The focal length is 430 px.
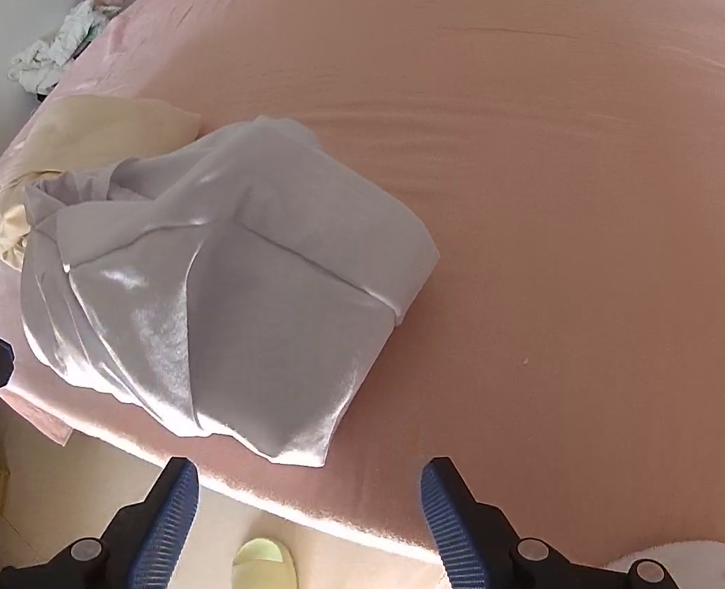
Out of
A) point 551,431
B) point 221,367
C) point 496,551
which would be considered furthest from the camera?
point 551,431

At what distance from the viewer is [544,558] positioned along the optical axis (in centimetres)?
6.8

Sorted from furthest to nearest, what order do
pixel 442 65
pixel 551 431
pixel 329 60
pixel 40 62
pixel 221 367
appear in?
pixel 40 62, pixel 329 60, pixel 442 65, pixel 551 431, pixel 221 367

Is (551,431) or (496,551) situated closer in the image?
(496,551)

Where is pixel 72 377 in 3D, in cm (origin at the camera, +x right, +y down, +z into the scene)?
(-12.2, 3.2, 14.9)

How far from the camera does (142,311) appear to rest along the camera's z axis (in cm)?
11.9

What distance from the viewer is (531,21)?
28.7cm

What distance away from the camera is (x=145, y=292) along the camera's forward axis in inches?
4.67

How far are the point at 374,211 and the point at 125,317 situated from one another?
90 millimetres

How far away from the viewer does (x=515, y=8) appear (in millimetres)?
303

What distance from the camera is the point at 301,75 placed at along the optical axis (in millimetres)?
324

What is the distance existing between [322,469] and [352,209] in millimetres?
107

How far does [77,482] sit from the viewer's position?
70.3cm

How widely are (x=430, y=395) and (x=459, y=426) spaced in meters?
0.018

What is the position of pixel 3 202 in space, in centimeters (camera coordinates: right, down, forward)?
(-26.6, -8.2, 23.6)

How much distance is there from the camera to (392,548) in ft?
0.502

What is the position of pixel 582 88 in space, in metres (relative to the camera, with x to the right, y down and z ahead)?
(0.148, -0.141, 0.236)

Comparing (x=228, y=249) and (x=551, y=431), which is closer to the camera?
(x=228, y=249)

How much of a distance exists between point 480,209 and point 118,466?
810 millimetres

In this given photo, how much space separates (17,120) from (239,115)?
1.887 metres

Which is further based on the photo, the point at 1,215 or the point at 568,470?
the point at 1,215

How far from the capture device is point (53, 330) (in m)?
0.143

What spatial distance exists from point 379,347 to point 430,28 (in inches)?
11.88
